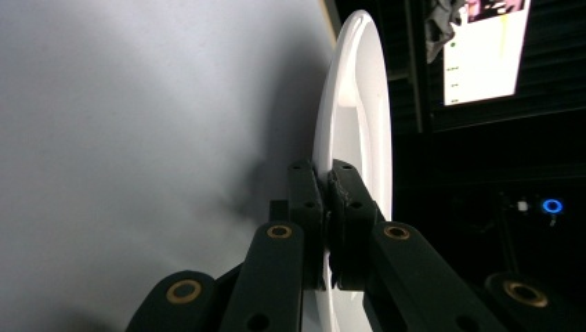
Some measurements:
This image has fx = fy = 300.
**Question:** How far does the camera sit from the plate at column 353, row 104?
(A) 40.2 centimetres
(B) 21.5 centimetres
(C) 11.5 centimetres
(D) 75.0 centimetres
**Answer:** (B) 21.5 centimetres

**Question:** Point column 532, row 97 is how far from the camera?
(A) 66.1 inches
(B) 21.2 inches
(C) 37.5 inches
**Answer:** (A) 66.1 inches

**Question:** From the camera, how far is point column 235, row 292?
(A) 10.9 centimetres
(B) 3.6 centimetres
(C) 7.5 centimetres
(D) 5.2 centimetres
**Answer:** (D) 5.2 centimetres

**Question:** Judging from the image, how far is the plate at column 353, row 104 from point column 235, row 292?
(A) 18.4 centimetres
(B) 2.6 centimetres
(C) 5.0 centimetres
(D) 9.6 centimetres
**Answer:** (A) 18.4 centimetres

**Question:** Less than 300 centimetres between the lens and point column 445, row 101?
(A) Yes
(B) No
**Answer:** (A) Yes

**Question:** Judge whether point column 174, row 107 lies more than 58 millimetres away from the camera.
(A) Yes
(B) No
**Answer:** (A) Yes

